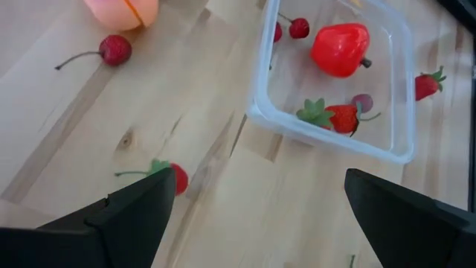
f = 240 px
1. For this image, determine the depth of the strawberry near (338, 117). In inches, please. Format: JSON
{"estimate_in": 10.1}
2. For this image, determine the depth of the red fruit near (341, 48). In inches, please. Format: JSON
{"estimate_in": 9.7}
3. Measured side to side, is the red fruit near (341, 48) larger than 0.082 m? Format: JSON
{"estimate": false}
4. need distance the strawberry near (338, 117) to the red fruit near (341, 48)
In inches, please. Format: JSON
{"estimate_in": 2.8}
